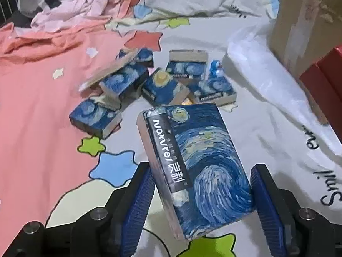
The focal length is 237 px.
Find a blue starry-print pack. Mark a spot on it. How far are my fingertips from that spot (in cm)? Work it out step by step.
Where the fingertips would meet: pixel (202, 169), depth ≈ 13.1 cm
Blue starry-print pack: pixel (198, 165), depth ≈ 10.7 cm
Ahead = object depth − fingertip depth = 10.7 − 13.1 = -2.4 cm
Right of the fingertips ≈ -0.2 cm
Down from the fingertips ≈ -0.8 cm
Total distance = √(ahead² + right² + down²) = √((-2.4)² + (-0.2)² + (-0.8)²) = 2.5 cm
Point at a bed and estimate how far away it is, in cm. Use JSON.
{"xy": [19, 115], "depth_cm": 31.1}
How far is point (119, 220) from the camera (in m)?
0.072
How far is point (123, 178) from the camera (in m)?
0.259
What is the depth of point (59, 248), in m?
0.060
